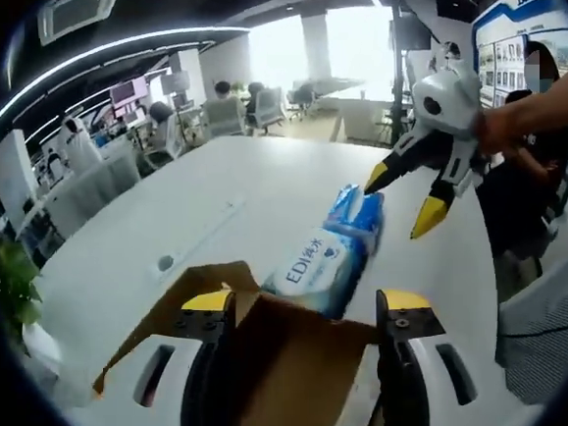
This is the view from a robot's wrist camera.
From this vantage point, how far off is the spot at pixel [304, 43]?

Approximately 3.58 m

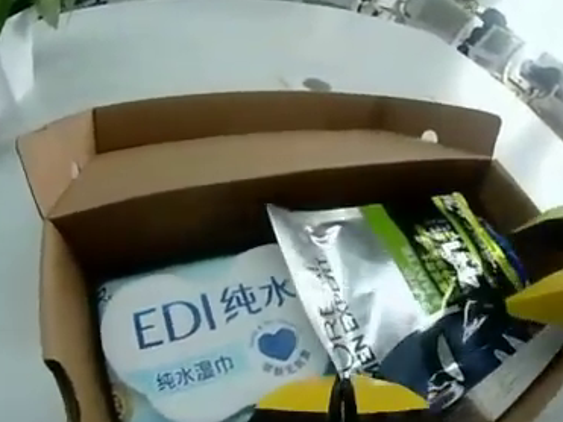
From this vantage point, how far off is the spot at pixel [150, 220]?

Approximately 0.14 m

